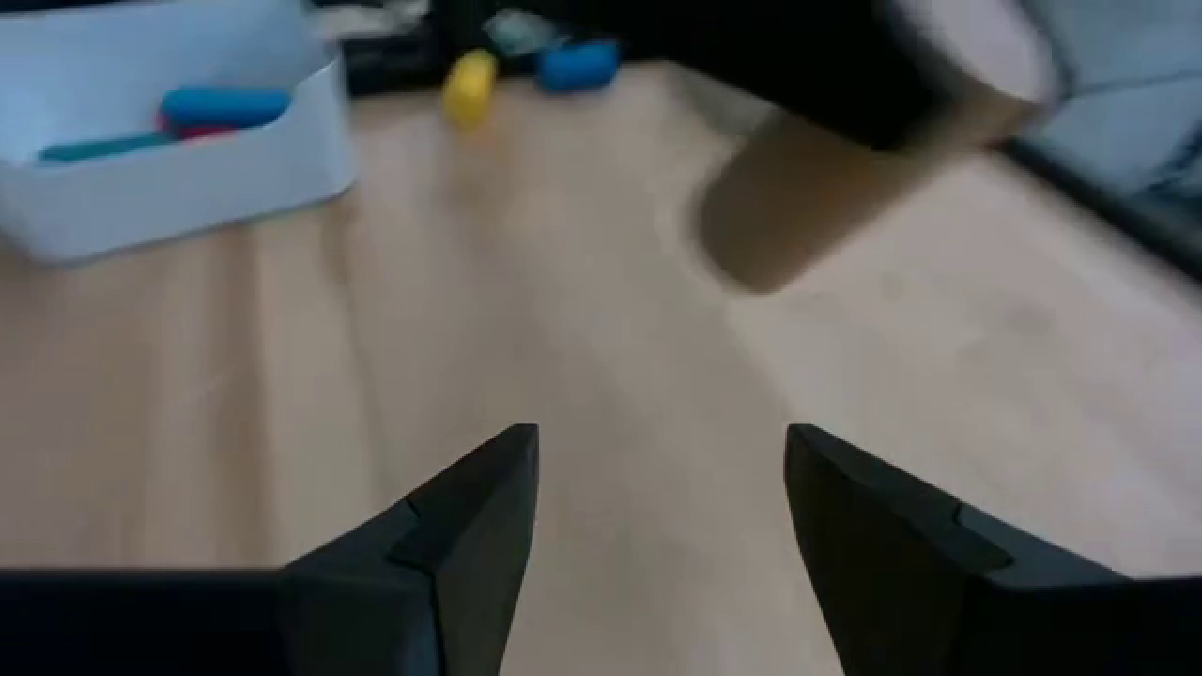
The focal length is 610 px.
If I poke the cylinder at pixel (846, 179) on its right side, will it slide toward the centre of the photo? yes
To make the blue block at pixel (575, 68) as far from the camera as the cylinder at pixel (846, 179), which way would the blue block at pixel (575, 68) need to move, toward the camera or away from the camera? toward the camera
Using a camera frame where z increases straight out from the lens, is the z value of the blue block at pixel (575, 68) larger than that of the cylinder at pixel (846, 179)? yes
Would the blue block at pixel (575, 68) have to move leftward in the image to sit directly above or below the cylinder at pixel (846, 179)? no
